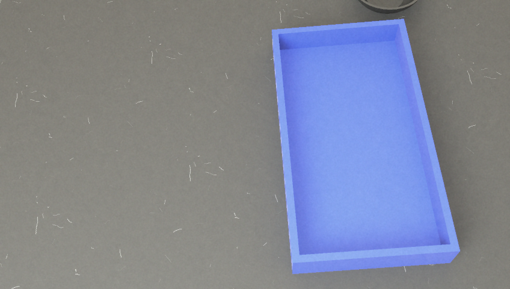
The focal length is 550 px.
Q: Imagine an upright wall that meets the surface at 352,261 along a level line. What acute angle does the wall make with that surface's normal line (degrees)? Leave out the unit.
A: 88
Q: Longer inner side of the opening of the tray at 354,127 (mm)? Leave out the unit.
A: 274
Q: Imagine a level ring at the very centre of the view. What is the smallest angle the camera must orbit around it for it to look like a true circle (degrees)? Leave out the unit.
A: 29
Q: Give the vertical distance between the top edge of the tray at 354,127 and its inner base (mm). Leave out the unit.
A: 31
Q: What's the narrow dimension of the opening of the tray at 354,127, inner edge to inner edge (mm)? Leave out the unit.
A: 145
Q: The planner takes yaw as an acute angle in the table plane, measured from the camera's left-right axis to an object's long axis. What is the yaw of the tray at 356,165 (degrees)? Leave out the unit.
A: 87
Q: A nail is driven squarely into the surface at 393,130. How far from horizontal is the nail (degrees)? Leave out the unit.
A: 90
